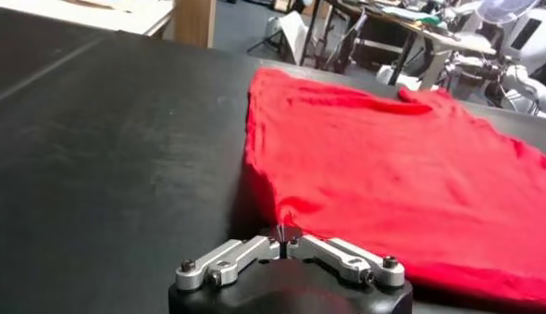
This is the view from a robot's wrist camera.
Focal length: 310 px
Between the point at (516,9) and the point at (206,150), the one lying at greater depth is the point at (516,9).
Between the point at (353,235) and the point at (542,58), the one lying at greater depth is the point at (542,58).
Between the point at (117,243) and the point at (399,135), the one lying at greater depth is the point at (399,135).
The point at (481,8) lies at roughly 149.4 cm from the camera.
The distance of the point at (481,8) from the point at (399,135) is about 148.4 cm.
